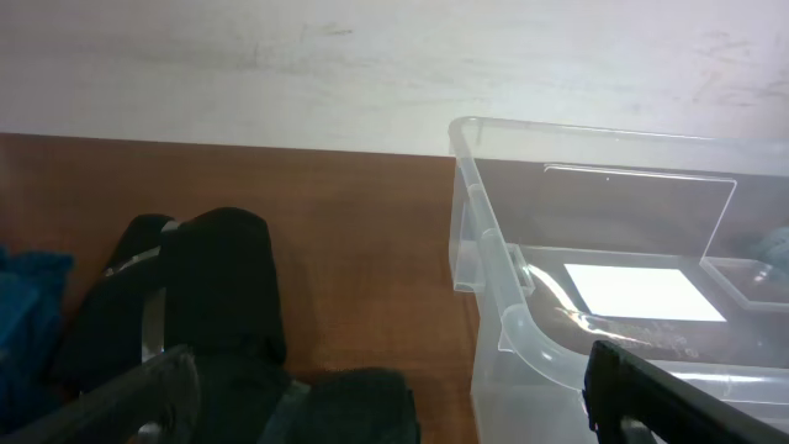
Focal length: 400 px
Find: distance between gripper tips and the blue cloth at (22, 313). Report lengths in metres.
~0.257 metres.
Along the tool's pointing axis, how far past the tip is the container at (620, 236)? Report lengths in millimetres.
~307 millimetres.
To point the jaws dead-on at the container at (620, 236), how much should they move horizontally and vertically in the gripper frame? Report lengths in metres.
Right by 0.241 metres and down by 0.128 metres.
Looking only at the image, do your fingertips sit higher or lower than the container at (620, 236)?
Lower.
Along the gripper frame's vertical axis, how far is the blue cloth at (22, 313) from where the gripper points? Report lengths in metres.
Down by 0.077 metres.
